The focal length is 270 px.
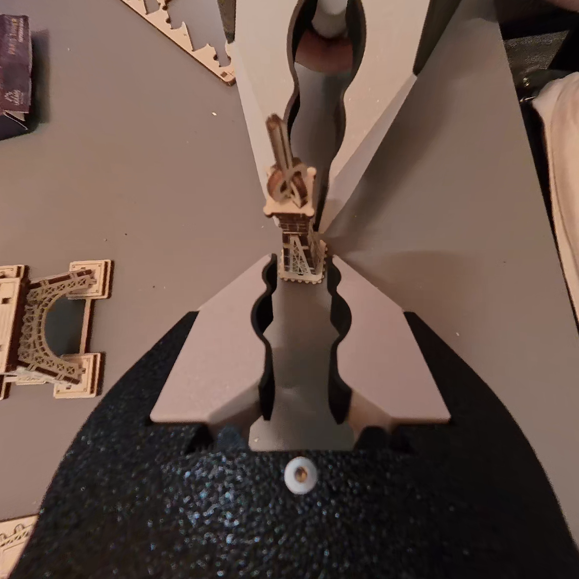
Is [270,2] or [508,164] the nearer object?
[270,2]

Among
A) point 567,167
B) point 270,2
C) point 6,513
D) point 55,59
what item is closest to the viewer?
point 270,2

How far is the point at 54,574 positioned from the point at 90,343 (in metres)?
0.162

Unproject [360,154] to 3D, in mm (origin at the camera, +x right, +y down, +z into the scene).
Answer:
(28, -51, 103)

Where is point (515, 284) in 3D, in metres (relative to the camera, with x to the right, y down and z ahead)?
(0.134, -0.003, 0.155)

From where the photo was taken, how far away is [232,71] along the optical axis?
0.202m

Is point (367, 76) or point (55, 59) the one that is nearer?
point (367, 76)

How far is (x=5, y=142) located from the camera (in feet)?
0.707

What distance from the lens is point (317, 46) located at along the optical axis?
135mm

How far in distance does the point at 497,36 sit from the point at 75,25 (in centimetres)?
32.5

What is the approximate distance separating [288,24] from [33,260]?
0.691 feet

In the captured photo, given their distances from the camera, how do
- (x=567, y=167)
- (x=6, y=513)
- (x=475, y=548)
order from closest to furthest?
(x=475, y=548)
(x=6, y=513)
(x=567, y=167)

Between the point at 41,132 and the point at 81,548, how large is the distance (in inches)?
10.87

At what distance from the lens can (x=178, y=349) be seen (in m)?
0.083

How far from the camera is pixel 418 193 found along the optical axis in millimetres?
172

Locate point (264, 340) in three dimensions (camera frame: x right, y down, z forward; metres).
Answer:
(-0.007, 0.016, 0.085)

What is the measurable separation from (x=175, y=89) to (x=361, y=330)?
0.229 m

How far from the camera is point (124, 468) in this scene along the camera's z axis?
0.057 m

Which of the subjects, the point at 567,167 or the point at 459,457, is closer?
the point at 459,457

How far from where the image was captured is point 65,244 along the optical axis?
0.636ft

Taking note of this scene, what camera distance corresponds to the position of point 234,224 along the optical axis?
18.3 centimetres

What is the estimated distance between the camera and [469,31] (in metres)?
0.189

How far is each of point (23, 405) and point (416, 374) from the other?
225 millimetres
